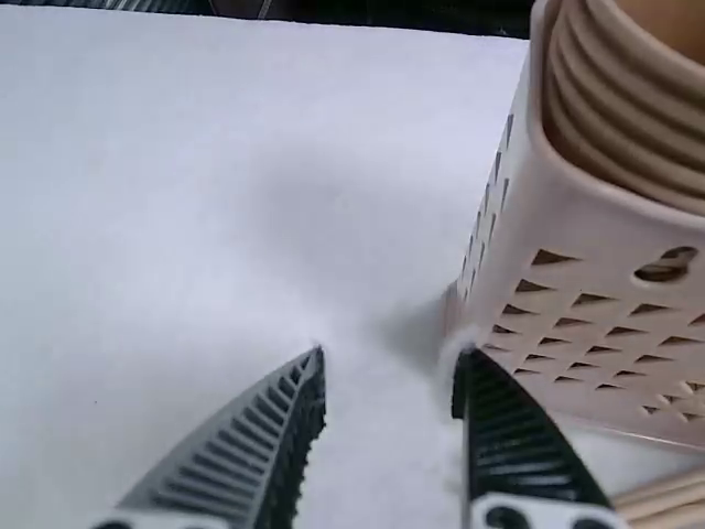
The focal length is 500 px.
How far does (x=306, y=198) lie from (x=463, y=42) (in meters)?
0.189

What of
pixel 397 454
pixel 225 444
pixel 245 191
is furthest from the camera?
pixel 245 191

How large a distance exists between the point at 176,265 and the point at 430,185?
0.514 ft

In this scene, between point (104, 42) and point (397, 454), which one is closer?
point (397, 454)

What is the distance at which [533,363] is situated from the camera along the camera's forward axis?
0.180 metres

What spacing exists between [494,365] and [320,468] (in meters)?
0.125

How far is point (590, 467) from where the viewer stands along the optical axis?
0.714ft

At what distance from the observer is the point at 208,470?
88mm

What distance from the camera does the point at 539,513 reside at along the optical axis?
0.076 metres

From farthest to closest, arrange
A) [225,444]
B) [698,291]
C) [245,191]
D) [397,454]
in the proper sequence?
[245,191] > [397,454] > [698,291] > [225,444]

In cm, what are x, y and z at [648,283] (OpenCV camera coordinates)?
(7.3, 0.4, 12.3)

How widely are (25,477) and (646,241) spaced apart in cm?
25.7

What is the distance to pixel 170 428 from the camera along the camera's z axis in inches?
9.08

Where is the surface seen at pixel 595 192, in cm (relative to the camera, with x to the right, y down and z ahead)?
(5.0, -1.5, 10.2)

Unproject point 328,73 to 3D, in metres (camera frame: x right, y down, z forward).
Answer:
(-0.017, -0.142, 0.366)

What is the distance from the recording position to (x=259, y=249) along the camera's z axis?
0.283m

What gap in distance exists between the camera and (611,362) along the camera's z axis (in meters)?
0.164

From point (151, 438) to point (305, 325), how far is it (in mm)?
88

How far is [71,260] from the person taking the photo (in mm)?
281

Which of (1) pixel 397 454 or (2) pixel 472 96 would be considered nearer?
(1) pixel 397 454

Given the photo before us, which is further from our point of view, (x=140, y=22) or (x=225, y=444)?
(x=140, y=22)

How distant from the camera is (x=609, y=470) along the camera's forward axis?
217 millimetres

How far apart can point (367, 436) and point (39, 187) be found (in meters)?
0.253
